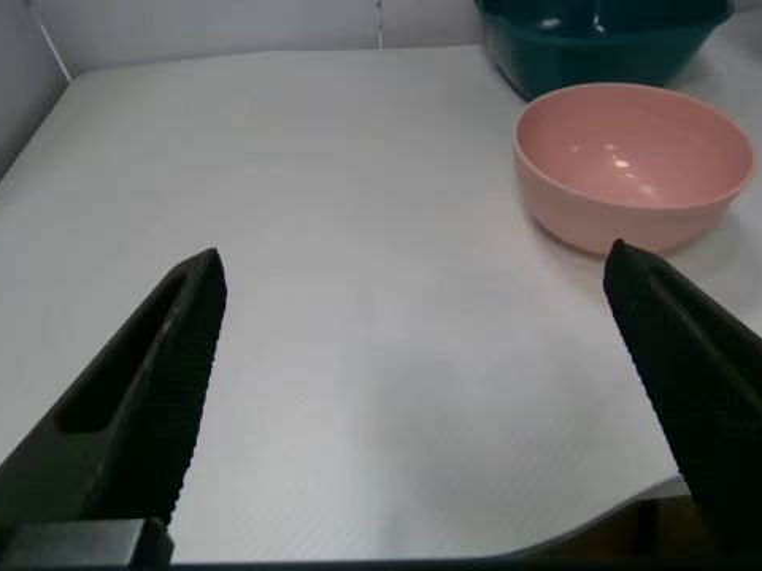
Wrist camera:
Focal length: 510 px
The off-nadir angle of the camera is 43°.
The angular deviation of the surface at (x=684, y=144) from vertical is 18°.
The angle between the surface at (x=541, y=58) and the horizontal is 66°.
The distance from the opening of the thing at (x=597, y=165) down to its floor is 65 mm.
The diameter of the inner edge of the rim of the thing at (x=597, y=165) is 135 mm.
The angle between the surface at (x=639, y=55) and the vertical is 24°.
